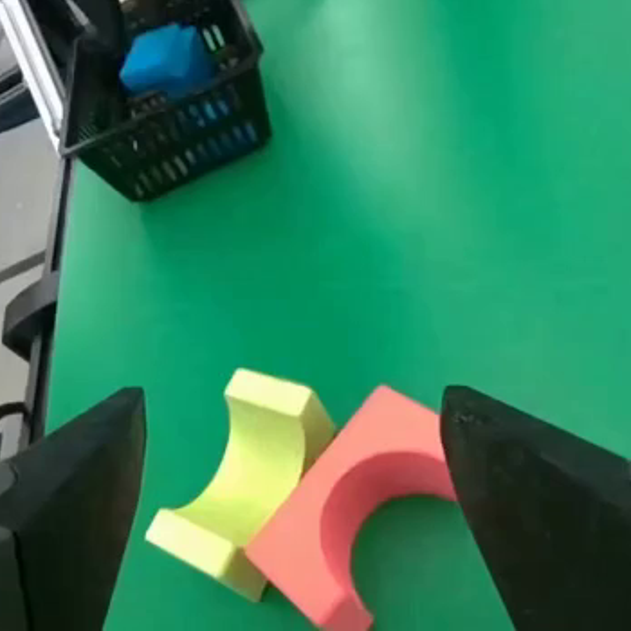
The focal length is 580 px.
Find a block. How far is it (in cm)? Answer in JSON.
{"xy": [282, 429], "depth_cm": 18.0}
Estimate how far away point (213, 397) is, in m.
0.229
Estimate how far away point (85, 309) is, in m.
0.296
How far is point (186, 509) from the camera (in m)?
0.181
